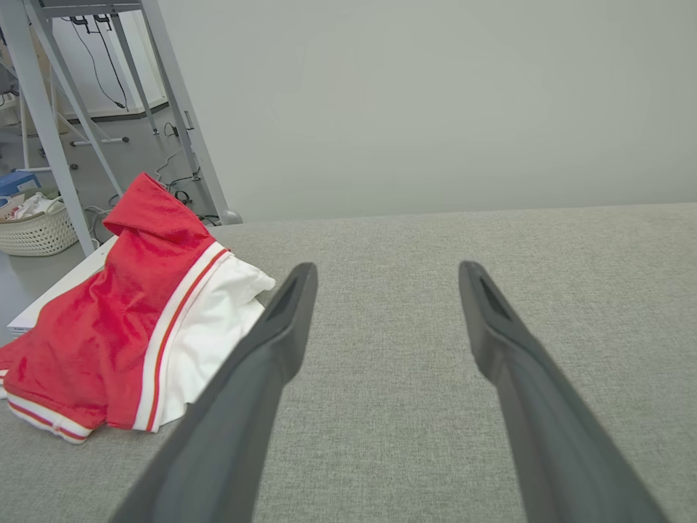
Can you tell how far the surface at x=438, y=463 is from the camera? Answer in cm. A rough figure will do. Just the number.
21
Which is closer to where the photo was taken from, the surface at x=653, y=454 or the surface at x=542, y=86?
surface at x=653, y=454
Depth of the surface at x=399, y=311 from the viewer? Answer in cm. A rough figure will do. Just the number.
31
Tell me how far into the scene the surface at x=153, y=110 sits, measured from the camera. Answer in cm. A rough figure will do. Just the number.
255
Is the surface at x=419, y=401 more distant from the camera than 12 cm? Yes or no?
yes
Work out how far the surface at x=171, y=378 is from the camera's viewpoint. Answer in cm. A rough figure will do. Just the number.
27
